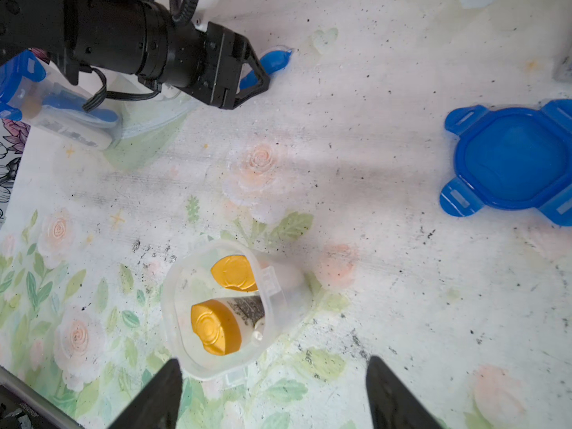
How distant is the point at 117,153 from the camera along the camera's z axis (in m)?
0.415

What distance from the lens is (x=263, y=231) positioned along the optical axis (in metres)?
0.314

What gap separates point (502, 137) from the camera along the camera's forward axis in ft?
0.815

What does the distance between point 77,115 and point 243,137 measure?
9.51 inches

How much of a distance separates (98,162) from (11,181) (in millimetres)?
314

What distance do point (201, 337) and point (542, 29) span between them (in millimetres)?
391

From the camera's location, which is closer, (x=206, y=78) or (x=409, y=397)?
(x=409, y=397)

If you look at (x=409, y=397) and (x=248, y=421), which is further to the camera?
(x=248, y=421)

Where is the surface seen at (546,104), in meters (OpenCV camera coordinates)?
(0.226, -0.089, 0.245)

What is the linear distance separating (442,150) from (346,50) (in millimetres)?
156

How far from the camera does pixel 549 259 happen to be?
0.231 metres

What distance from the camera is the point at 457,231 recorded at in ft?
0.833

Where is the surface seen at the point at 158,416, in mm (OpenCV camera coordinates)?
(-37, 54, 73)

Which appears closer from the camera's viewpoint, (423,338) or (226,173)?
(423,338)

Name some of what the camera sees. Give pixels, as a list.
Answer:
- clear plastic cup [169, 302]

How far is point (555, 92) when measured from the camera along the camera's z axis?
25.0cm

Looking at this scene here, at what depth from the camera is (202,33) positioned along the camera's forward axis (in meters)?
0.257

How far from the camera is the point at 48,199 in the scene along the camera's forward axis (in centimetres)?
45.2
